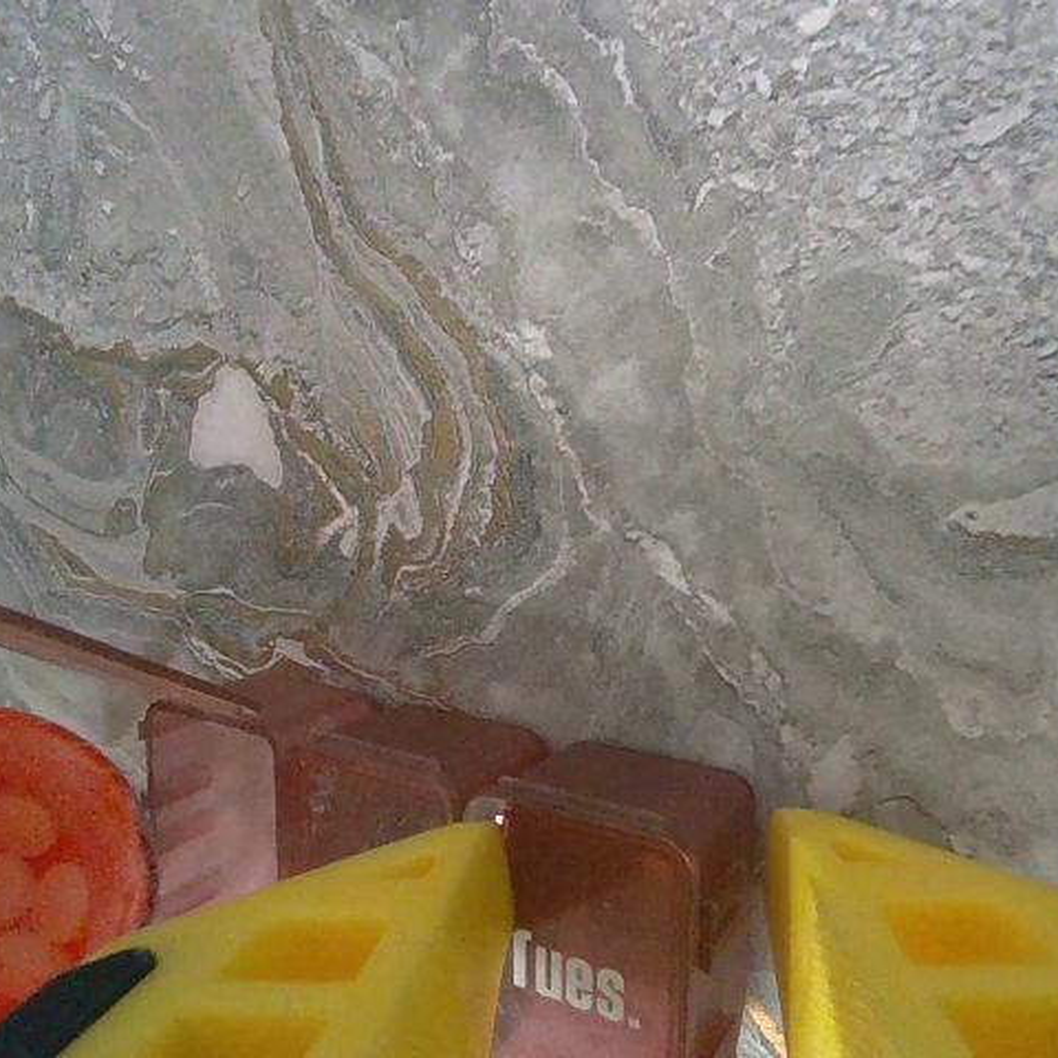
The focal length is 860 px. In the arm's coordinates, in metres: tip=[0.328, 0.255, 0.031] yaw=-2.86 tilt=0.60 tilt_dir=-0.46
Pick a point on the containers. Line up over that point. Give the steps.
Containers: at (611, 882)
Where the gripper would land: (636, 855)
Offset right in the picture ≈ 0.000 m
Offset up in the picture ≈ 0.000 m
Picture right, in the arm's axes = (cos(yaw), sin(yaw)) = (cos(-2.86), sin(-2.86)) = (-0.961, -0.278)
Picture up, in the arm's axes = (-sin(yaw), cos(yaw)) = (0.278, -0.961)
Move = offset right * picture right + offset up * picture up = 0.000 * (-0.961, -0.278) + 0.000 * (0.278, -0.961) = (0.000, 0.000) m
Target = tip + move = (0.328, 0.255) + (0.000, 0.000) = (0.328, 0.255) m
Length of the move = sqrt(0.000^2 + 0.000^2) = 0.000 m
Already lined up (within 0.02 m)? 0.000 < 0.02, so yes
